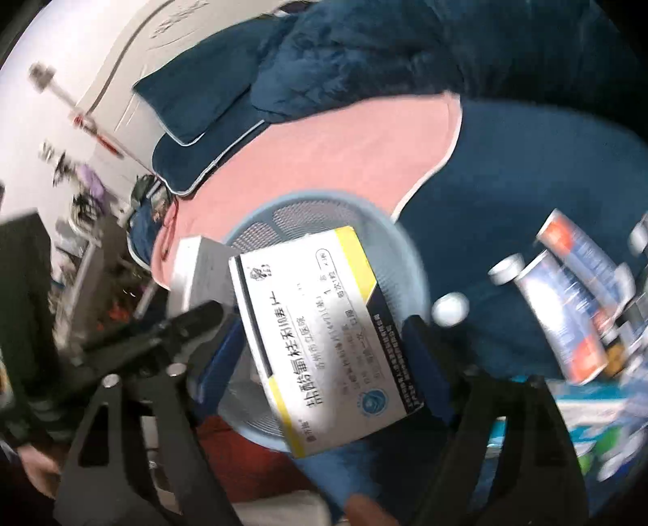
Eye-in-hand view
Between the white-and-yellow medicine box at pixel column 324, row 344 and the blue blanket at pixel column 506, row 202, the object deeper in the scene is the blue blanket.
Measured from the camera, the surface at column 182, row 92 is 0.548 metres away.
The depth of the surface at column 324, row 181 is 0.375 metres.
